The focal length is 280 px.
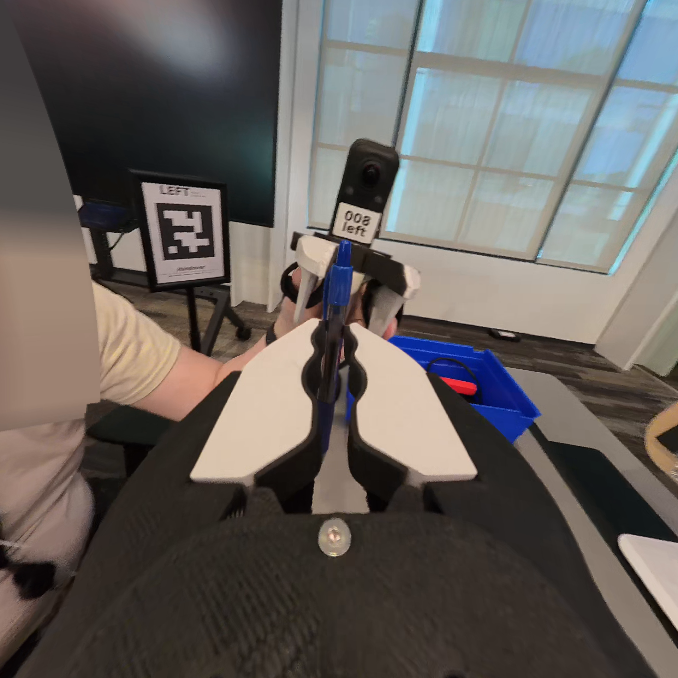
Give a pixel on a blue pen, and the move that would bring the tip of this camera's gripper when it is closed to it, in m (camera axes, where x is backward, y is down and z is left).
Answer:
(331,366), offset (-0.003, 0.021, 0.002)

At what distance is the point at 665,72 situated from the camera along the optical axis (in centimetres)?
212.3

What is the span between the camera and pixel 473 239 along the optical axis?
108.09 inches

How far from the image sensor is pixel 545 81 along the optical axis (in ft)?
7.252

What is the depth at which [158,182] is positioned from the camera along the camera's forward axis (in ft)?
2.372

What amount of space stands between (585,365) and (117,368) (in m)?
3.429

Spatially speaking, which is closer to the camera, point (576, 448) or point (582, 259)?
point (576, 448)

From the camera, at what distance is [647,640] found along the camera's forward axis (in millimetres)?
289

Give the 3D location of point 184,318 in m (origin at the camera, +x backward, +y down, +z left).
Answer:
(-2.349, -0.171, 1.279)

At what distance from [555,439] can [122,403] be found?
73.2 centimetres

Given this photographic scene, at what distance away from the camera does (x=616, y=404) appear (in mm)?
2075

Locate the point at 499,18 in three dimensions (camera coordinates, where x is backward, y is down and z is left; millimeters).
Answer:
(-2083, -2344, -1178)

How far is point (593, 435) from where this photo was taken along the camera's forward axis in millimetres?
563

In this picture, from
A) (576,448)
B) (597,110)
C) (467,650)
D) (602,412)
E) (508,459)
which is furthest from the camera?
(597,110)

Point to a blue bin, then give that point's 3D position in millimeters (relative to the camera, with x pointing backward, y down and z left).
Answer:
(487, 385), at (-586, 96, -307)

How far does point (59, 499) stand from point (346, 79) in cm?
306.6

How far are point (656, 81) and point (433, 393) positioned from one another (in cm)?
370.7

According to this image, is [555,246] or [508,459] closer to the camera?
[508,459]

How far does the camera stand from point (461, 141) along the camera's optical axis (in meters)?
2.426
